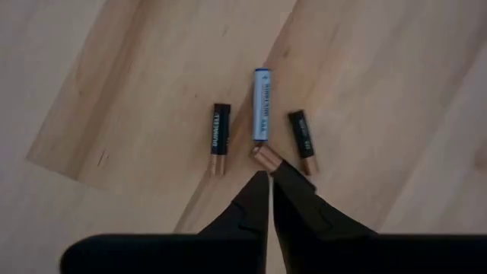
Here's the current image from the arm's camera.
Q1. does the gripper's pointing line pass within 0.01 meters of the black-and-copper battery at (221, 140)
Write 1 for yes and 0 for no.
A1. 0

Q2. does the gripper's pointing line pass within 0.01 meters of the long silver-and-blue cylindrical battery at (261, 104)
Write 1 for yes and 0 for no.
A2. 0

Q3. Going 0.02 meters along the direction the fingers point: short of the copper-capped battery at (265, 158) still? Write 1 for yes and 0 for no.
A3. 1

Q4. What's the approach distance from the fingertips to the long silver-and-blue cylindrical battery at (261, 104) in meters? Round it.
A4. 0.05 meters.

Q5. What's the approach-axis offset to the black-and-copper battery at (221, 140) from the fingertips in meters? Round it.
A5. 0.04 meters.

